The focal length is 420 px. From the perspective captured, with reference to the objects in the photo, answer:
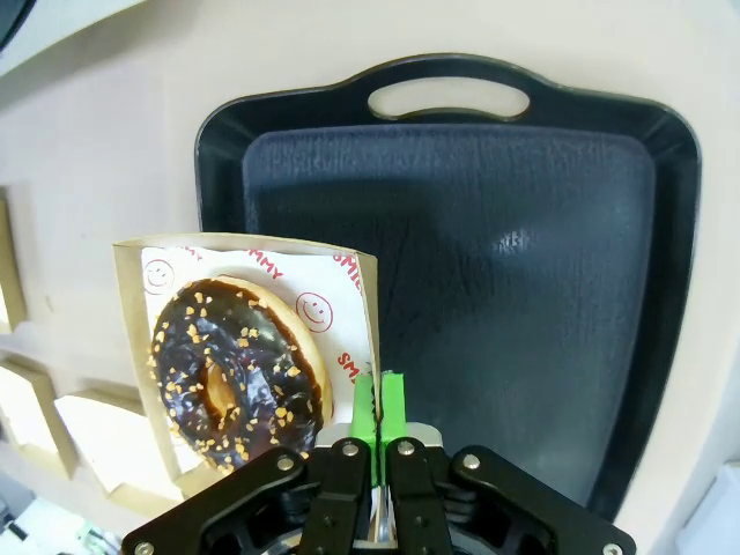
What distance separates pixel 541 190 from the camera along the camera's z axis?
21.6cm

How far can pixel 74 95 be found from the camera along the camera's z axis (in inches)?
9.98

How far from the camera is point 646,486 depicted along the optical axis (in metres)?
0.264

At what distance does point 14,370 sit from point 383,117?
472 mm

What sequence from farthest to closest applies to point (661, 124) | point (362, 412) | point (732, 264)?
point (732, 264) → point (661, 124) → point (362, 412)

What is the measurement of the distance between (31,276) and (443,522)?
0.427 m

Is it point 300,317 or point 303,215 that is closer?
point 300,317

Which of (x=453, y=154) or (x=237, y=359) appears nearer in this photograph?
(x=237, y=359)

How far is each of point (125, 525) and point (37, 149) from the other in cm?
45.6

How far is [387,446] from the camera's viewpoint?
0.341 ft

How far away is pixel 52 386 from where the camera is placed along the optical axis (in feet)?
1.172

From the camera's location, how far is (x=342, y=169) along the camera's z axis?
0.767ft

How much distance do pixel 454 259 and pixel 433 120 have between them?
7.9 centimetres

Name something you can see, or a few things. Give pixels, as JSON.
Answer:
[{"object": "shallow brown cardboard box", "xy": [371, 318]}]

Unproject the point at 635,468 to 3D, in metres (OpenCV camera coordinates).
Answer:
(0.182, 0.126, 0.229)

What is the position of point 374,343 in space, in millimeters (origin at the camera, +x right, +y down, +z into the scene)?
(1, 19, 141)

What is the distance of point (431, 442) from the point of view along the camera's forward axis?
11.0 centimetres

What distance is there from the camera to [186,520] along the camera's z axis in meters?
0.073
